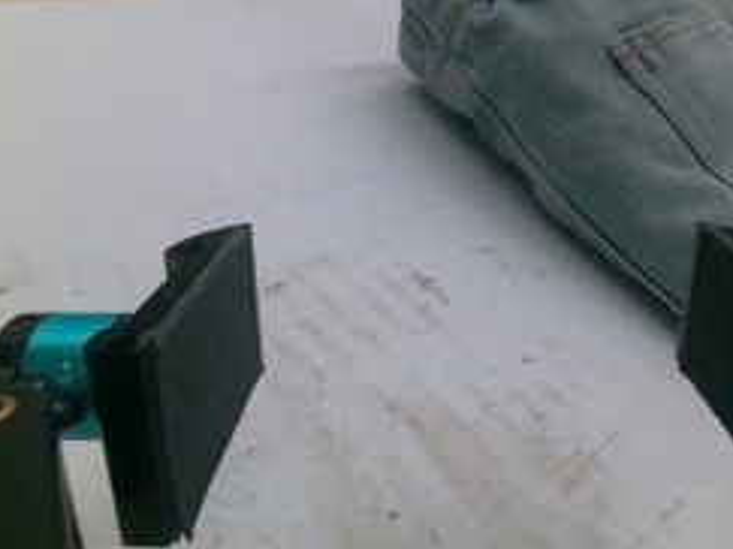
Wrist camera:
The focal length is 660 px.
Range to the point at column 288, row 82? I need it in centimeters. Roughly is fine.
=> 32
From the camera's point of view, is the point at column 300, row 508 more than 30 cm away?
=> no
From the camera, how far is the point at column 110, row 526? I need it in centimeters. Roughly is fine.
=> 14
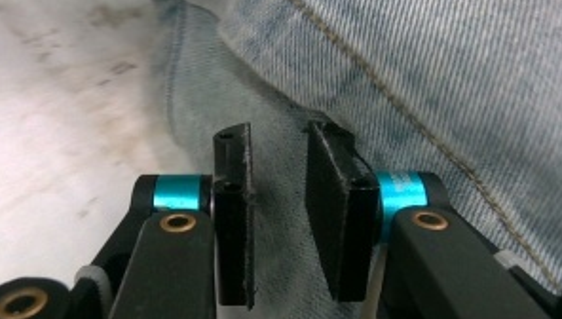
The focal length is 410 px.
Range to the point at column 344, row 57? I need it in centimeters. Roughly is fine.
=> 10
From the camera's point of view, is the point at column 540, row 217 more than 5.1 cm away?
=> yes
From the camera, how far is the point at column 340, row 23? I need it in centimeters. Roughly is fine.
=> 10
